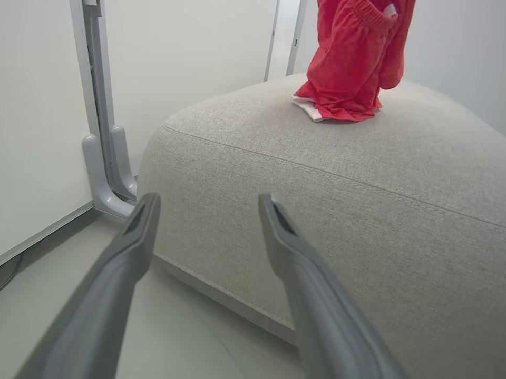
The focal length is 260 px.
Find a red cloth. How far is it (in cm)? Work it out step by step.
Position in the image: (357, 62)
Edges: (317, 50), (403, 64)
Span in the image = sqrt((403 - 317)^2 + (64 - 50)^2) = 87 px
Actual span ≈ 10.3 cm
Distance = focal length * actual span / span in the image = 260 * 10.3 / 87 = 30.8 cm
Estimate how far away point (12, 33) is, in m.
0.375
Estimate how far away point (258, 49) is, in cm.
120.1
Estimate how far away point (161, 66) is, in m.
0.683
